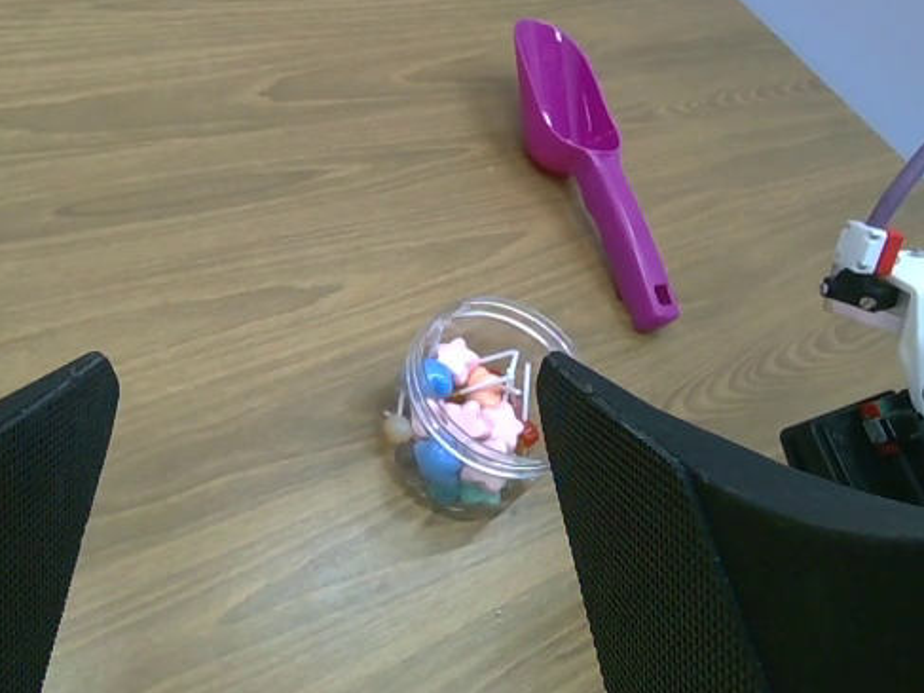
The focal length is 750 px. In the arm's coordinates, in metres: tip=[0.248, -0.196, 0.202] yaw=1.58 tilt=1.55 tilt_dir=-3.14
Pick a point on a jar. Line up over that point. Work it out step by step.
Jar: pixel (460, 430)
Spot straight below the gripper: (211, 614)
Gap right in the picture ≈ 0.093 m
Gap up in the picture ≈ 0.070 m
Picture right, in the arm's axes = (cos(yaw), sin(yaw)) = (cos(1.58), sin(1.58)) = (-0.009, 1.000)
Picture up, in the arm's axes = (-sin(yaw), cos(yaw)) = (-1.000, -0.009)
Move = gap right × picture right + gap up × picture up = 0.093 × (-0.009, 1.000) + 0.070 × (-1.000, -0.009) = (-0.071, 0.092) m
New position = tip + move = (0.248, -0.196) + (-0.071, 0.092) = (0.177, -0.104) m
Length of the move = √((-0.071)² + 0.092²) = 0.116 m
Lined up to begin with (within 0.02 m)? 0.116 ≥ 0.02, so no
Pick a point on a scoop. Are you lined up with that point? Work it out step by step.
Scoop: pixel (570, 133)
Spot straight below the gripper: (211, 614)
Gap right in the picture ≈ 0.196 m
Gap up in the picture ≈ 0.304 m
Picture right, in the arm's axes = (cos(yaw), sin(yaw)) = (cos(1.58), sin(1.58)) = (-0.009, 1.000)
Picture up, in the arm's axes = (-sin(yaw), cos(yaw)) = (-1.000, -0.009)
Move = gap right × picture right + gap up × picture up = 0.196 × (-0.009, 1.000) + 0.304 × (-1.000, -0.009) = (-0.306, 0.193) m
New position = tip + move = (0.248, -0.196) + (-0.306, 0.193) = (-0.058, -0.003) m
Length of the move = √((-0.306)² + 0.193²) = 0.362 m
Lined up (within 0.02 m)? 0.362 ≥ 0.02, so no
